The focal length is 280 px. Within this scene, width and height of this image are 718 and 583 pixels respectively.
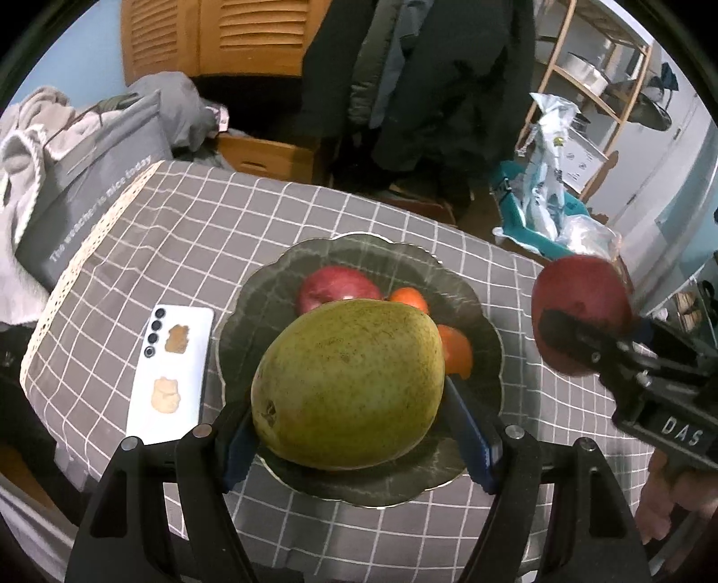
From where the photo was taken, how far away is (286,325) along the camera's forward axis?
26.1 centimetres

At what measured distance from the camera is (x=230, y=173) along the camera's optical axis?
1.044ft

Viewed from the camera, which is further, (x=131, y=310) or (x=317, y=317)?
(x=131, y=310)

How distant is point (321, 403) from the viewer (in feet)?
0.22

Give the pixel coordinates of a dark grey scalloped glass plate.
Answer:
(488, 324)

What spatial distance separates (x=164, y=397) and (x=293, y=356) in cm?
20.0

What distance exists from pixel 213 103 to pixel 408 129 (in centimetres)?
63.4

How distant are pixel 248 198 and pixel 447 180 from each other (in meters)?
0.66

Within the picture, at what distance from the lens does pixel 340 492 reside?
157mm

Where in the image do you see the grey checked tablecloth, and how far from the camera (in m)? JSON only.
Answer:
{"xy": [189, 232], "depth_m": 0.286}

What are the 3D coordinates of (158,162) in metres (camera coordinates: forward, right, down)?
(0.312, -0.317, -0.224)

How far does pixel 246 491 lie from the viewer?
0.17m

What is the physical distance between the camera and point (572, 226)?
1.577 feet

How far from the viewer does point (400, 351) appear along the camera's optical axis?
0.08 meters

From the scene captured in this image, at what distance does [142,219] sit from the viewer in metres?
0.27

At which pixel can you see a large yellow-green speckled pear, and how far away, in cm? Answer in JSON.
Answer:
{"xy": [348, 382], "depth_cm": 7.0}

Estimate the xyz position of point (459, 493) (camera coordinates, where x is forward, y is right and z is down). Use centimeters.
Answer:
(19.4, 9.3, 17.3)

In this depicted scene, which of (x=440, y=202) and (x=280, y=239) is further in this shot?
(x=440, y=202)

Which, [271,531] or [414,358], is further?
[271,531]

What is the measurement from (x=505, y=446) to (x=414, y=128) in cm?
51.1
